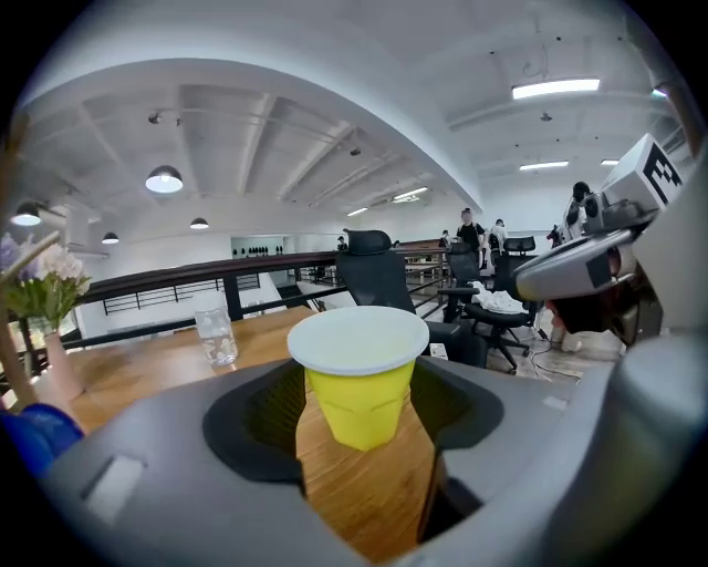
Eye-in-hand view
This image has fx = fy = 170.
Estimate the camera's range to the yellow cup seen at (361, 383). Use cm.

roughly 6.4 centimetres

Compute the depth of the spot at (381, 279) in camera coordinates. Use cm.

roughly 94.1 centimetres

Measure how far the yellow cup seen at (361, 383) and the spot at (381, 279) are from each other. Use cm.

roughly 88.9 centimetres

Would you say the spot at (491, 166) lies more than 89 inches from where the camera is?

yes

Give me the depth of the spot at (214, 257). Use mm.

roughly 4629 millimetres

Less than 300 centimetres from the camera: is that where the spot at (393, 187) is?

no

